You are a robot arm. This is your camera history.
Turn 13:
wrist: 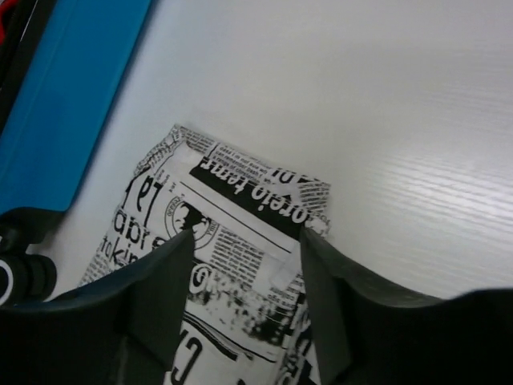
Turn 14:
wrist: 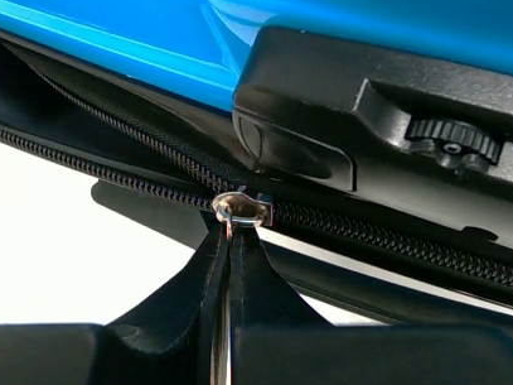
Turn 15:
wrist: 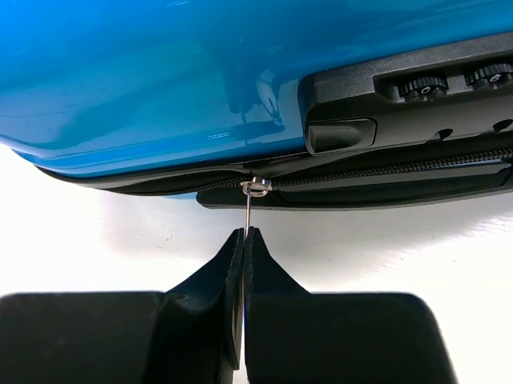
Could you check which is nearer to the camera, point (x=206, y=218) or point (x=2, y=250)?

point (x=206, y=218)

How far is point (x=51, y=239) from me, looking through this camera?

31.6 centimeters

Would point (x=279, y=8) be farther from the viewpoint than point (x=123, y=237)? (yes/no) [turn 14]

no

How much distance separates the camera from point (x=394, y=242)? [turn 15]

23.5 centimeters

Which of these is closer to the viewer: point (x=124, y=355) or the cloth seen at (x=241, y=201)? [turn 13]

point (x=124, y=355)

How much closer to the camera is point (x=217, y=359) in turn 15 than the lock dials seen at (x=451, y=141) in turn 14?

2.3 centimeters

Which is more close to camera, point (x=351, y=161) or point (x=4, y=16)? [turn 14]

point (x=351, y=161)

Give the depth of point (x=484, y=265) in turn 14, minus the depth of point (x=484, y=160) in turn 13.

-9.0 centimeters

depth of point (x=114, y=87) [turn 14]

14.5 centimeters

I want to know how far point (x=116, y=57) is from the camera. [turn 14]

12.8 centimeters

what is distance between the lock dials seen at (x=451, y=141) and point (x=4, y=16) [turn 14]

12.6 centimeters

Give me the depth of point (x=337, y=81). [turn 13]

26.2 centimeters

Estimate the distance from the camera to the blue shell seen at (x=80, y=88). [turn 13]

30.3 centimeters

